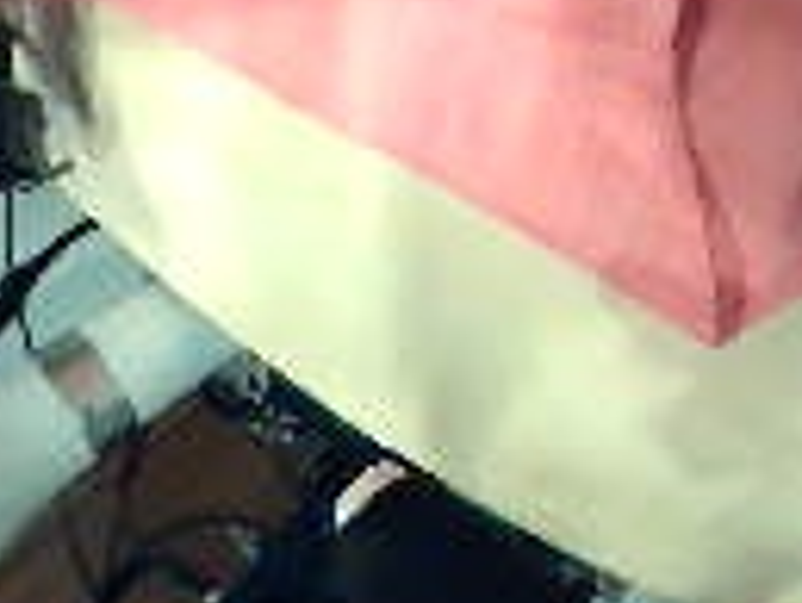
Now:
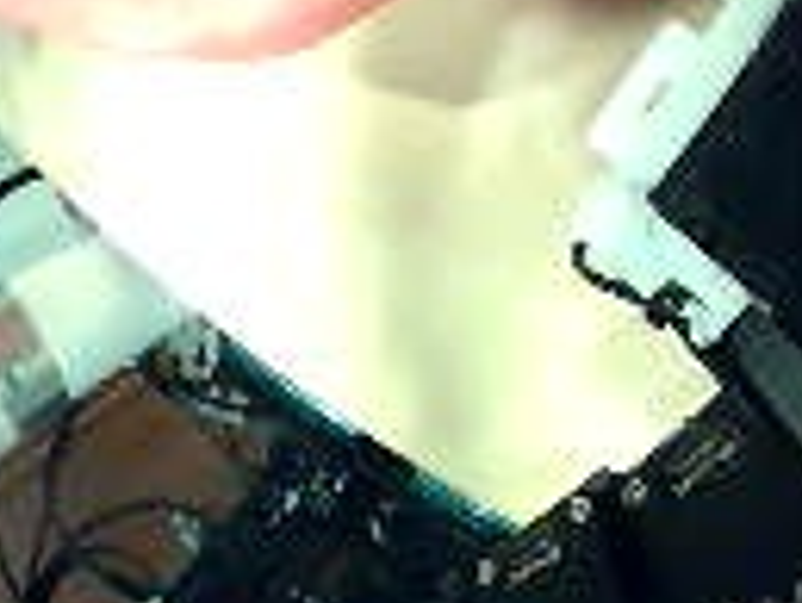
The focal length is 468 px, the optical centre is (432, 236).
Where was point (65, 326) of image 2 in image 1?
[134, 363]
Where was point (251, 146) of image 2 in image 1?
[280, 220]
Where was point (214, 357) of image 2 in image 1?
[264, 383]
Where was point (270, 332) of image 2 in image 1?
[308, 364]
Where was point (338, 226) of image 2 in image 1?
[353, 283]
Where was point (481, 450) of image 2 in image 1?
[477, 455]
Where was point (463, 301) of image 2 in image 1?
[452, 341]
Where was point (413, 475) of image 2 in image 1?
[430, 480]
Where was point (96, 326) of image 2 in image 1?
[161, 362]
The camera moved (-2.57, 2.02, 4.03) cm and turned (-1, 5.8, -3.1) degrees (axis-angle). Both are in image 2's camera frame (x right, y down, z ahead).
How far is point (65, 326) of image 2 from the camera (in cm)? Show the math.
In image 1: (134, 363)
Lens distortion: too large to triangulate
Estimated depth ≈ 24.9 cm
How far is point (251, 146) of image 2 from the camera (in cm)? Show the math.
In image 1: (280, 220)
Lens distortion: too large to triangulate
Estimated depth ≈ 18.4 cm
